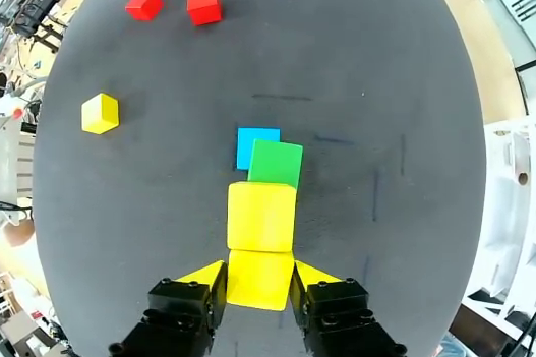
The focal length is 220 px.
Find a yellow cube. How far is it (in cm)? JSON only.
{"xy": [260, 207], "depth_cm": 9.3}
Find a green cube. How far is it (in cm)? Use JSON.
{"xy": [276, 162], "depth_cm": 12.3}
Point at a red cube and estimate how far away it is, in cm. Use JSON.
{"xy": [203, 5], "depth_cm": 14.6}
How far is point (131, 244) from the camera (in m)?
0.184
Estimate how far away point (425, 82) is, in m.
0.176
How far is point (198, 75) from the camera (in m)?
0.177
